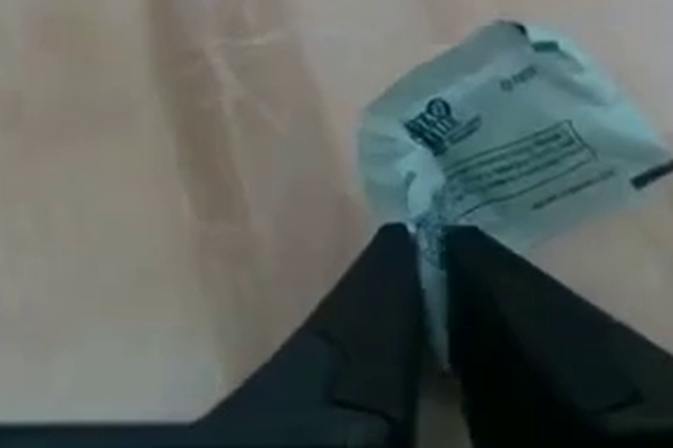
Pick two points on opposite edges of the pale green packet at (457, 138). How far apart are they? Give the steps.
Actual size ≈ 2.6 cm
Opposite edges: (406, 76), (543, 240)
Size in pixels = √((543 - 406)² + (240 - 76)²) = 214 px
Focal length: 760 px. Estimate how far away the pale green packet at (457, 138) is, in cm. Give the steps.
Distance from the camera = focal length · actual size / size in pixels = 760 · 2.6 / 214 = 9.2 cm
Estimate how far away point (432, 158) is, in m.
0.09
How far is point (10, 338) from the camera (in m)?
0.08
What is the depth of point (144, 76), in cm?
10.1
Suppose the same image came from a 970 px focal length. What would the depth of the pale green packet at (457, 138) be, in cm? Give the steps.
Distance from the camera = focal length · actual size / size in pixels = 970 · 2.6 / 214 = 11.8 cm
